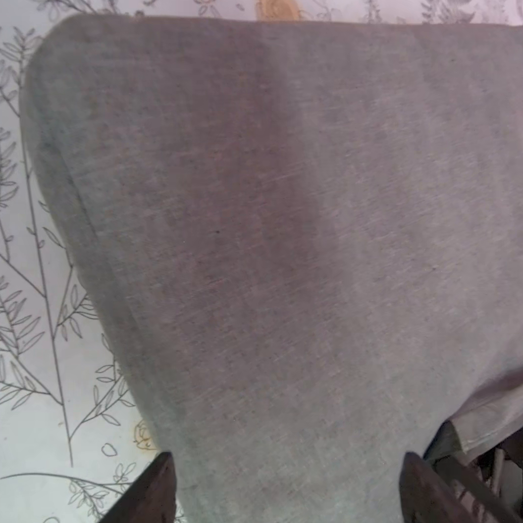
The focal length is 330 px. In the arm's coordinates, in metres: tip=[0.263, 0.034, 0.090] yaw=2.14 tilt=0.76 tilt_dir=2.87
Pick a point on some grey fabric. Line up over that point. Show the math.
Grey fabric: at (304, 187)
Where the gripper would land: (224, 410)
Error right in the image ≈ 0.037 m
Error up in the image ≈ 0.088 m
Image right, in the arm's axes = (cos(yaw), sin(yaw)) = (cos(2.14), sin(2.14)) = (-0.539, 0.842)
Image up, in the arm's axes = (-sin(yaw), cos(yaw)) = (-0.842, -0.539)
Move = error right × image right + error up × image up = 0.037 × (-0.539, 0.842) + 0.088 × (-0.842, -0.539) = (-0.094, -0.016) m
Goal = tip + move = (0.263, 0.034) + (-0.094, -0.016) = (0.169, 0.018) m
Distance to move = √((-0.094)² + (-0.016)²) = 0.095 m
Lined up to begin with (within 0.02 m)? 0.095 ≥ 0.02, so no
